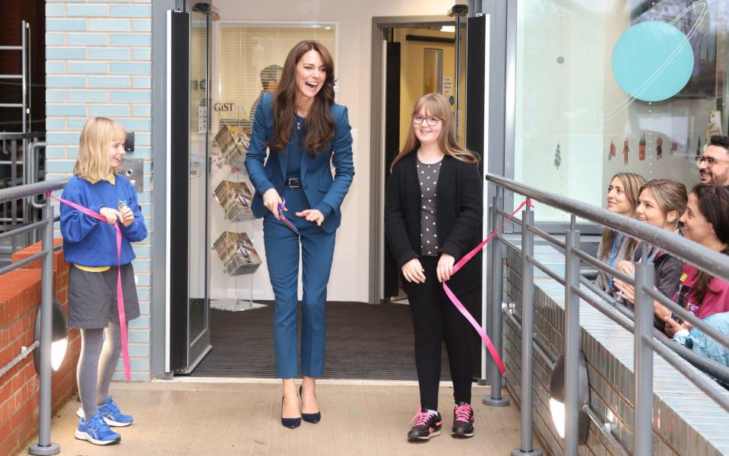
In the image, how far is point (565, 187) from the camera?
17.4 feet

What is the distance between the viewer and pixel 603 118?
5289 mm

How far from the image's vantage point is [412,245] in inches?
155

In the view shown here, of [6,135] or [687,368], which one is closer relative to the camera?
[687,368]

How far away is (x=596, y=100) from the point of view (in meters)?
5.28

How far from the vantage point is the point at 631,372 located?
281 centimetres

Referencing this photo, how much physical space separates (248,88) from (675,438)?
5.25 metres

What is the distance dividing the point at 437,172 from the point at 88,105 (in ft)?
6.05

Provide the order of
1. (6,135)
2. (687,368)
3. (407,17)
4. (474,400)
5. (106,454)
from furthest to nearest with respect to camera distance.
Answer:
(6,135) → (407,17) → (474,400) → (106,454) → (687,368)

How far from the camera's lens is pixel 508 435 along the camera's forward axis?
13.4ft

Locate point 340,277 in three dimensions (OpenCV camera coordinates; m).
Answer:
(-0.18, 0.37, 7.37)

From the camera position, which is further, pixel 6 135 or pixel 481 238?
pixel 6 135

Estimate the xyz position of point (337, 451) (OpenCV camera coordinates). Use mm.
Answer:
(-106, 866, 3824)

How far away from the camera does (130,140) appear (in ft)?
15.4

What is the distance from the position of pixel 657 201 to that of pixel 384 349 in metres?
2.28

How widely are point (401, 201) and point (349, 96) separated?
3.37 m

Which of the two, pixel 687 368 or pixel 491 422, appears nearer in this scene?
pixel 687 368

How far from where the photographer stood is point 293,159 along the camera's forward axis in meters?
4.12

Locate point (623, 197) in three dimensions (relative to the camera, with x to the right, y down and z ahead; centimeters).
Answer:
(114, -14, 436)

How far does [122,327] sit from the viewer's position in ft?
12.6

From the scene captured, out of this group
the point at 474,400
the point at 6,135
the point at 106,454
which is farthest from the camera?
the point at 6,135

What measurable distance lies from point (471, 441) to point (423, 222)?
909 millimetres

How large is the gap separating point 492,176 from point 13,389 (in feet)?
7.22
